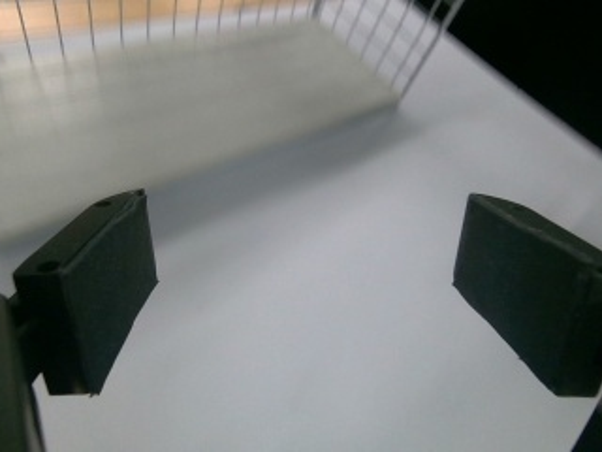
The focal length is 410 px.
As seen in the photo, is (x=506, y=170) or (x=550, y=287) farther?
(x=506, y=170)

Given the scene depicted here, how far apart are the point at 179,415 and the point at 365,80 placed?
0.372m

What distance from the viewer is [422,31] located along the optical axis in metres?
0.573

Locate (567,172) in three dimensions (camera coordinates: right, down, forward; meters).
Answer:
(0.309, -0.063, 0.490)

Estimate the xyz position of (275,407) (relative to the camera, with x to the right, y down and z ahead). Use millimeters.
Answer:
(-15, 105, 234)

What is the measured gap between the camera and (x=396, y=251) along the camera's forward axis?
334 millimetres

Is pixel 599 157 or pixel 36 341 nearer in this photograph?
pixel 36 341

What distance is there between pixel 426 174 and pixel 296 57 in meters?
0.181

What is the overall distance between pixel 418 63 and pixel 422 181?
211 mm

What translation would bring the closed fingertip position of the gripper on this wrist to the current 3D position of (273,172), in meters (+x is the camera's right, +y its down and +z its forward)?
(-0.022, -0.040, 0.235)

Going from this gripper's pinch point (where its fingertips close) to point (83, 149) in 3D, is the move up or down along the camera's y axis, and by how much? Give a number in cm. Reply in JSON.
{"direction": "up", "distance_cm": 4.9}

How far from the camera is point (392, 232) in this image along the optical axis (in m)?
0.345

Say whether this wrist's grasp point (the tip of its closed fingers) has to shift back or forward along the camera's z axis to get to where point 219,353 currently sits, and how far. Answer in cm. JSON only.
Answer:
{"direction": "forward", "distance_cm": 13.4}

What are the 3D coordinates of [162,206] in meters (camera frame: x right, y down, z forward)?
(-0.100, -0.014, 0.289)

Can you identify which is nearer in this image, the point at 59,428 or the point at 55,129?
the point at 59,428

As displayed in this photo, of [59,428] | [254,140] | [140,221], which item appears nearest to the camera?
[140,221]

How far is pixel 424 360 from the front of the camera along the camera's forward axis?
0.284m

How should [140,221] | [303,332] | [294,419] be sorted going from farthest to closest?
1. [303,332]
2. [294,419]
3. [140,221]

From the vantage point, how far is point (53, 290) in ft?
0.216

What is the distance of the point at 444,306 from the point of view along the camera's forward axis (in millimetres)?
318

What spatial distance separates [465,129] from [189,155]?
32.6 cm

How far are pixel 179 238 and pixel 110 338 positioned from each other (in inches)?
7.99

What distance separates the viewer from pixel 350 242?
32.6 centimetres

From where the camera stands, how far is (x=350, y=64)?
1.483ft

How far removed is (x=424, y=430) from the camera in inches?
10.04

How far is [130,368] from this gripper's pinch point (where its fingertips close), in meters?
0.169
